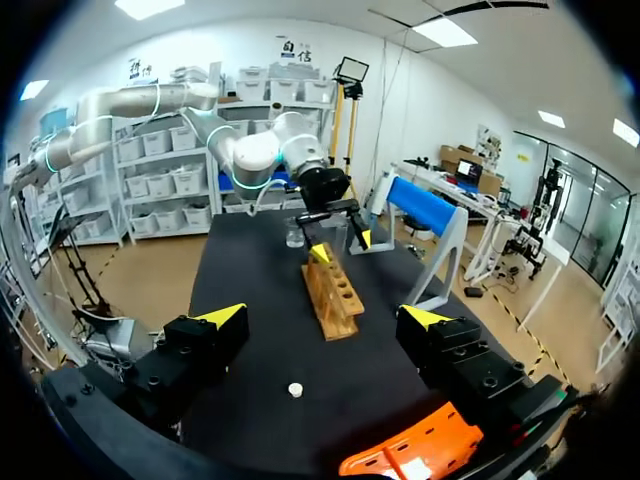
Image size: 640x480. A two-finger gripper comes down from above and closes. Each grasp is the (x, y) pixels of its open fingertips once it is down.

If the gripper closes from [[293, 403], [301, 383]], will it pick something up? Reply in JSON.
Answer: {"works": true}

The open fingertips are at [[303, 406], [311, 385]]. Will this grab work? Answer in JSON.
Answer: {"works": false, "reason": "slips"}

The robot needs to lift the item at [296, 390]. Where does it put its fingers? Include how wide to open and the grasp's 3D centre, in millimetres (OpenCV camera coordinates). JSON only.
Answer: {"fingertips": [[283, 393], [308, 391]], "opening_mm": 41, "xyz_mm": [-47, 265, 276]}

